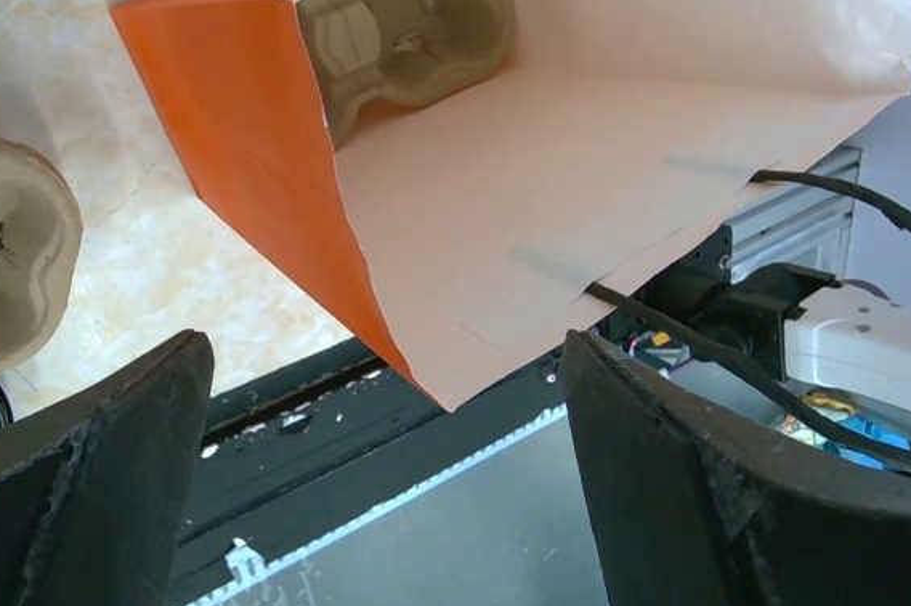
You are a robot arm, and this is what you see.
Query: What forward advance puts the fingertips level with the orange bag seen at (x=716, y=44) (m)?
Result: 0.180
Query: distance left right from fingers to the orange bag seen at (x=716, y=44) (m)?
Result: right 0.143
